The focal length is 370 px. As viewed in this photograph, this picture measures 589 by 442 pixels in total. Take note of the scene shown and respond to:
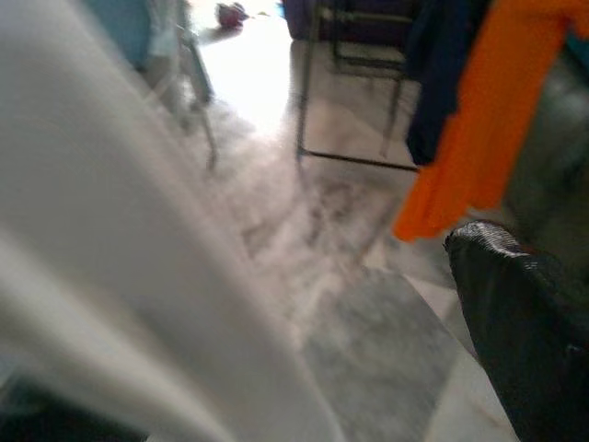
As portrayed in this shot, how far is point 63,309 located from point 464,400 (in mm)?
861

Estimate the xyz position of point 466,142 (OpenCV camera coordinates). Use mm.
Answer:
(294, -128, 639)

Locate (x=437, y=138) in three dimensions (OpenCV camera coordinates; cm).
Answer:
(24.5, -13.4, 64.0)

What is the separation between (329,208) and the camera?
111.1 cm

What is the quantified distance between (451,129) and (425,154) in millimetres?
61

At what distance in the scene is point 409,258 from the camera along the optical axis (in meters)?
0.980

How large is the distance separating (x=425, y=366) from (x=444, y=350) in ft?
0.195

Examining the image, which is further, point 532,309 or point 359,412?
point 359,412

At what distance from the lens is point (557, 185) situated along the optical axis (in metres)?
0.813

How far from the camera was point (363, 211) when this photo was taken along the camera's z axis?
3.618ft

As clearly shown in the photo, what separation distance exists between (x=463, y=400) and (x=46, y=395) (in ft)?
2.795

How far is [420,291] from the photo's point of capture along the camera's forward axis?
2.997ft

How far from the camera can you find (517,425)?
0.234 ft

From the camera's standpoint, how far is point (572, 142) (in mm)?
765

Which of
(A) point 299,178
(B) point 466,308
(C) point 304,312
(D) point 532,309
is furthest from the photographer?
(A) point 299,178

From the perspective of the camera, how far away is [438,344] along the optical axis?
2.717 ft

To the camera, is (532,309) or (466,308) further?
(466,308)

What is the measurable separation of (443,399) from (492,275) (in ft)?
2.667

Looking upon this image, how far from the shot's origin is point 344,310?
882 millimetres

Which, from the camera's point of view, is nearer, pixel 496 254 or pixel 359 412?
pixel 496 254

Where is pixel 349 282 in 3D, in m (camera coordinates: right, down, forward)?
(0.136, 0.164, 0.932)

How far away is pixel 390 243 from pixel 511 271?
0.969 metres

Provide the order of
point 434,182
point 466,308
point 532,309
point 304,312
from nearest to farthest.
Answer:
point 532,309, point 466,308, point 434,182, point 304,312
